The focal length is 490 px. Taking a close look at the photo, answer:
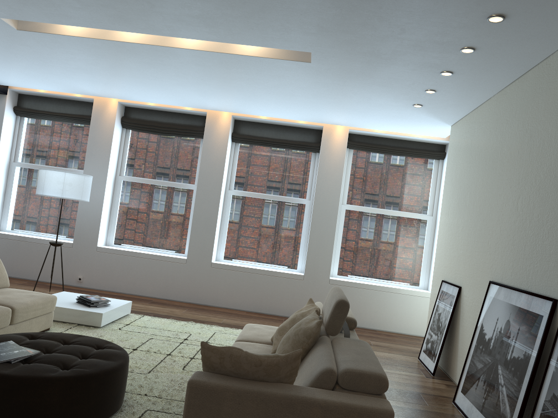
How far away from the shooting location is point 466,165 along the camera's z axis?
223 inches

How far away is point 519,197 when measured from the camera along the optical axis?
4111 millimetres

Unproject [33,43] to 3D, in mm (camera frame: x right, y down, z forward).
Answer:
(-2675, -1805, 5357)

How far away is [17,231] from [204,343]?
22.8 feet

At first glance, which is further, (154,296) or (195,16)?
(154,296)

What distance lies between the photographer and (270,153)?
26.4 ft

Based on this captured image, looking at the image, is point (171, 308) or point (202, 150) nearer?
point (171, 308)

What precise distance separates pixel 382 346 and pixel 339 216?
7.45 ft

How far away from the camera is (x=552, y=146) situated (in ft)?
12.0

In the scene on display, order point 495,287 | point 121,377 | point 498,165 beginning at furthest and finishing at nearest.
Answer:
point 498,165
point 495,287
point 121,377

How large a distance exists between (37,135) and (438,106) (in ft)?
21.1

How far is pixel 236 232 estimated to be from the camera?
797 centimetres

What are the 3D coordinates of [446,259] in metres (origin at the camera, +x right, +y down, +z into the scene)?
(2.03, 0.61, 5.97)

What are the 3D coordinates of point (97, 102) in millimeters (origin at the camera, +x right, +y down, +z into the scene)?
(-2892, -1698, 7844)

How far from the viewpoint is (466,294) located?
5.10 metres

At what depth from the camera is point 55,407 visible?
2798 millimetres

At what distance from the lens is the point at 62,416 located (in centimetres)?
282

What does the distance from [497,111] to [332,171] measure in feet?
9.96

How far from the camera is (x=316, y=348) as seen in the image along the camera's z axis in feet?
10.00

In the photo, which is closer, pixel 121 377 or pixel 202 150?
pixel 121 377

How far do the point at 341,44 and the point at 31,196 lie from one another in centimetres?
623

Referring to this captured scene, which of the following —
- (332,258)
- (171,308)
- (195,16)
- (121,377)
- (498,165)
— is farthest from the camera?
(332,258)

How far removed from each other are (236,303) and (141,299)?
4.70 ft
